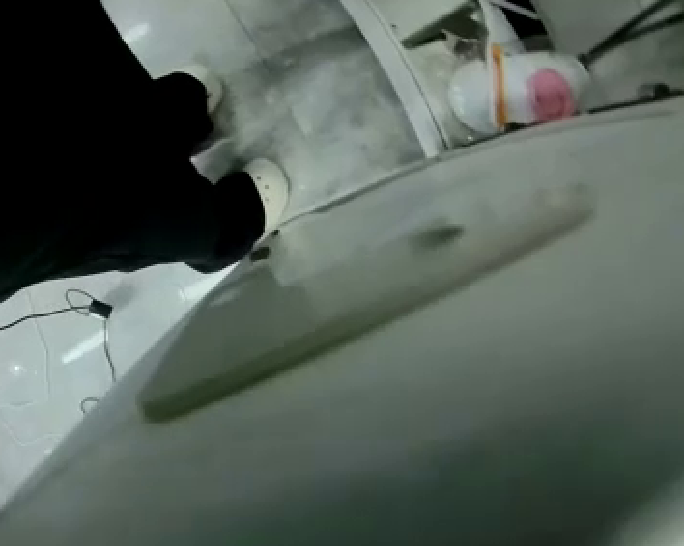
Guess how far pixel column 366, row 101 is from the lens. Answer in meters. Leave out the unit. 0.611
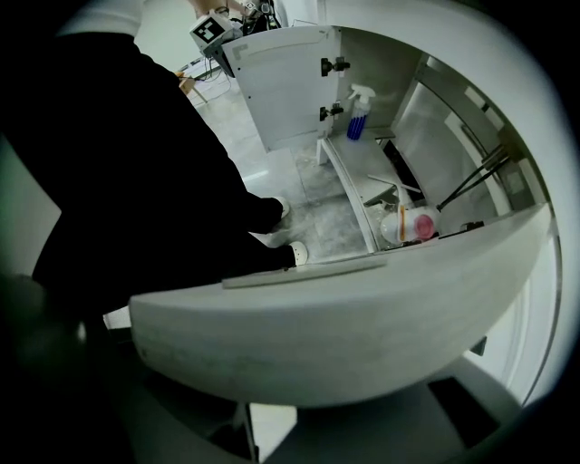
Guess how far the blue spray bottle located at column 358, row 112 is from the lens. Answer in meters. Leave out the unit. 0.376
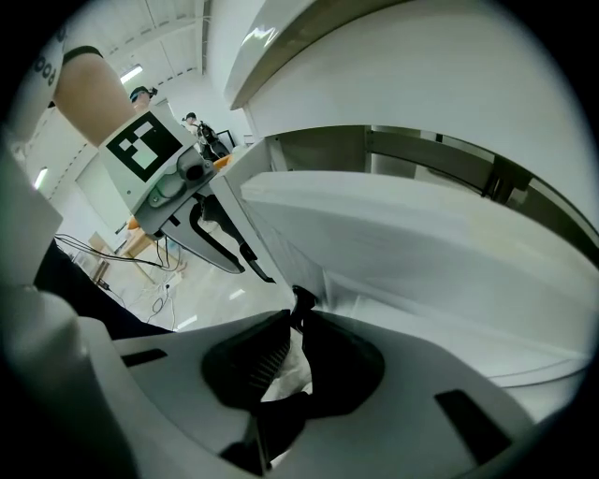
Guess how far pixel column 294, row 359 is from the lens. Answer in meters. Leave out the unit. 0.491
